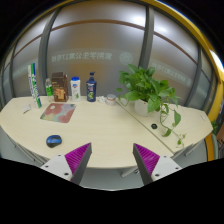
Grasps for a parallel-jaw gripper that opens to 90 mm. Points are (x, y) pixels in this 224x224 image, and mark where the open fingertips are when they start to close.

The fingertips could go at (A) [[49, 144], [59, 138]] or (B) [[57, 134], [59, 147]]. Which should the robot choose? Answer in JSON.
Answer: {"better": "B", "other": "too_narrow"}

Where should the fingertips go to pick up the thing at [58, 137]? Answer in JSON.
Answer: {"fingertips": [[56, 134], [57, 147]]}

